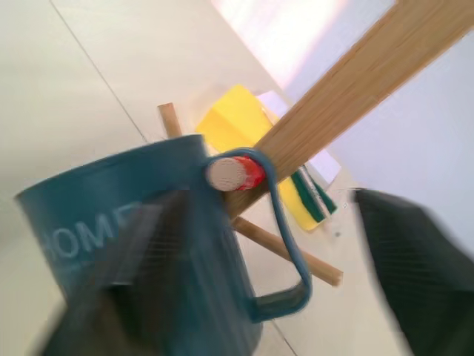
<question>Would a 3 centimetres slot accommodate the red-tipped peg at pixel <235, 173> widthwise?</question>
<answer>yep</answer>
